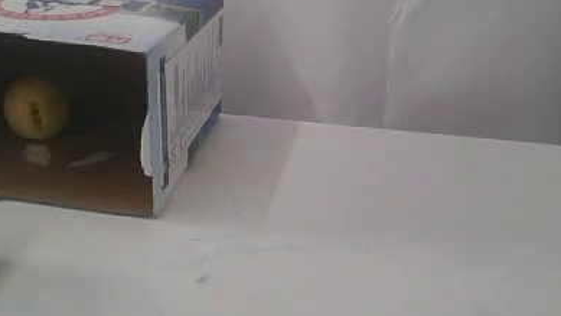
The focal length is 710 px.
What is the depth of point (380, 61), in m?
0.74
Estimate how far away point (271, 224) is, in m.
0.56
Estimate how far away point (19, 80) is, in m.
0.67
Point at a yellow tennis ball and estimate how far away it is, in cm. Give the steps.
Location: (32, 104)
Edge pixels: (3, 108), (67, 108)
Apparent size = 67 - 3 = 64 px
Actual size ~ 5.8 cm
Distance from the camera = focal length * actual size / apparent size = 710 * 5.8 / 64 = 64.3 cm
